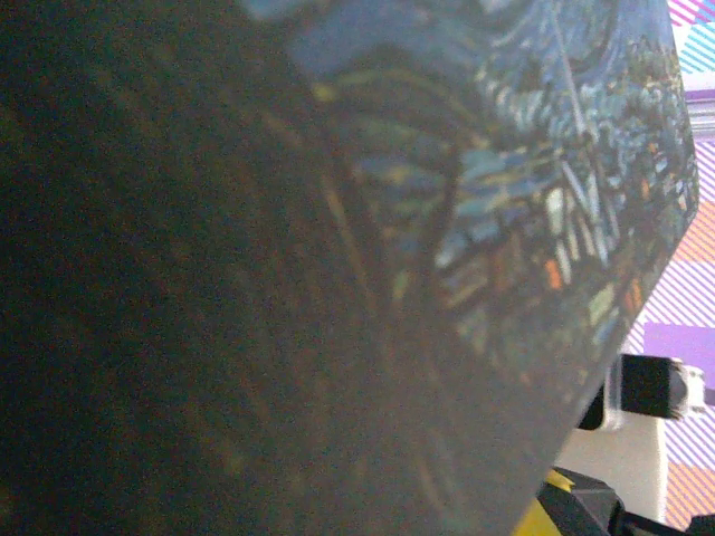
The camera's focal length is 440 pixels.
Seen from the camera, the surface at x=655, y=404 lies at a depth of 16.3 cm.
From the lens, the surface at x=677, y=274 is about 59.6 cm away.
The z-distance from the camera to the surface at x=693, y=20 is 47.5 cm.
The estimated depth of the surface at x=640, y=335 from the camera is 59.7 cm.
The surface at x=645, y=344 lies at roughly 59.3 cm from the camera.
